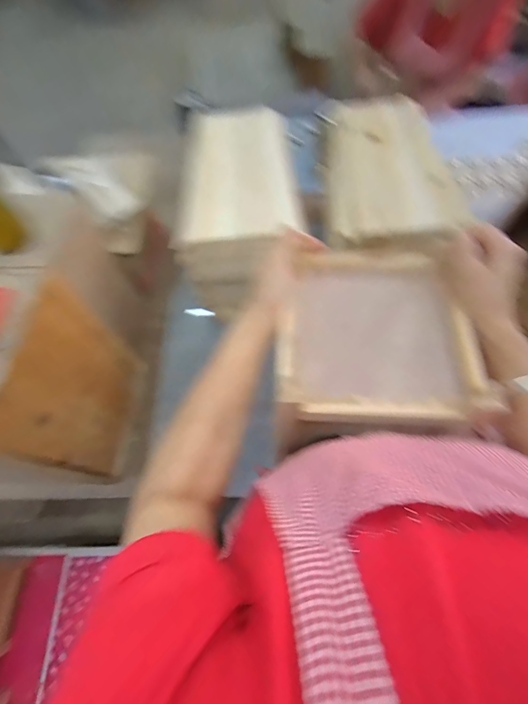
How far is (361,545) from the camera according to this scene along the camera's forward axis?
18.4cm

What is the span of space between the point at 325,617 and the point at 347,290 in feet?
1.107

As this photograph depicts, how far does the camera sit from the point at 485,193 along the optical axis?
102.5cm

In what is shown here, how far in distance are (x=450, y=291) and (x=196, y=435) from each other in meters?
0.324

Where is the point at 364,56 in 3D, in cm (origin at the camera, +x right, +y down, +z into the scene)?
(32.3, -94.4, 104.0)

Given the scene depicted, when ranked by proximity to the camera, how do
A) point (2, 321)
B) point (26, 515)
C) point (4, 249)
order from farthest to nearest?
point (26, 515) > point (4, 249) > point (2, 321)

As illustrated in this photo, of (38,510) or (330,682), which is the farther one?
(38,510)

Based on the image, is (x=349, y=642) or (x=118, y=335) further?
(x=118, y=335)

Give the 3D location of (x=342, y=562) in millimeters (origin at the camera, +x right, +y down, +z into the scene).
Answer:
(43, 115, 177)

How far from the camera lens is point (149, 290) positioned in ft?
2.800

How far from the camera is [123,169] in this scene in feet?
2.871

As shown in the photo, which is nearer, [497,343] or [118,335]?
[497,343]

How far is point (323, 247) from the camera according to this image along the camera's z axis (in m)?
0.417

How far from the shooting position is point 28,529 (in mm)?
1131

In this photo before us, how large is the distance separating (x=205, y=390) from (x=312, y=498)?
6.27 inches

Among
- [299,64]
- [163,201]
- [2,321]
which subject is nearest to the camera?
[2,321]

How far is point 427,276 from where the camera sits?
39.1 centimetres

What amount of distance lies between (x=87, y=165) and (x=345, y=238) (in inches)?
27.77

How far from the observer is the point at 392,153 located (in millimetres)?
715

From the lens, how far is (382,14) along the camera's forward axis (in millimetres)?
1191

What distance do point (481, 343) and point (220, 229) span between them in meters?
0.572

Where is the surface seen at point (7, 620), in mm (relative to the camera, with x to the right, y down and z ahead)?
(-591, 620, 756)

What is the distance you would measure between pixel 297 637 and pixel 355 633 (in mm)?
26
